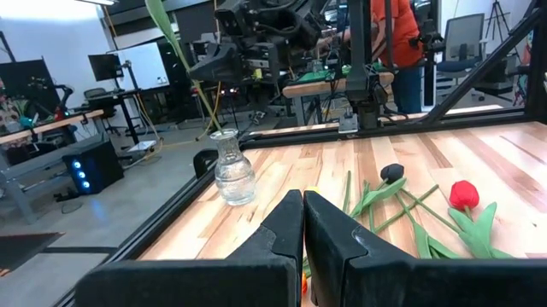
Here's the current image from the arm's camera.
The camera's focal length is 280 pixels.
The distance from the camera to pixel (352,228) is 72 mm.
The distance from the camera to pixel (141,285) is 36 mm.
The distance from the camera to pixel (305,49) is 517 mm.
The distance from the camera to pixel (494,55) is 605 mm.
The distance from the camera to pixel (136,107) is 5038 mm.
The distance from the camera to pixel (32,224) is 2623 mm.
